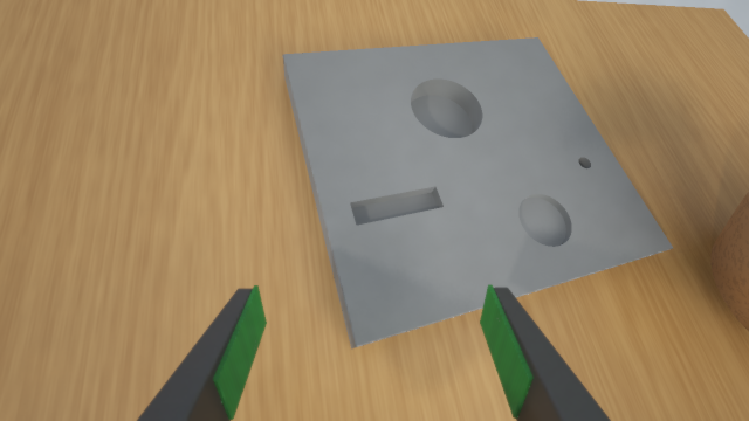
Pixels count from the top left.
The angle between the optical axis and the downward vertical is 26 degrees.
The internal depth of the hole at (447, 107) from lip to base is 13 mm.
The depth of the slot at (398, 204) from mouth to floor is 7 mm.
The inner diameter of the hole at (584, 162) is 8 mm.
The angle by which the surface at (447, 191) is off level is 0 degrees.
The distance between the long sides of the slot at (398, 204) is 11 mm.
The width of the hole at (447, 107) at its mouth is 43 mm.
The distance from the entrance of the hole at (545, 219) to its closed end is 4 mm.
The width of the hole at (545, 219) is 29 mm.
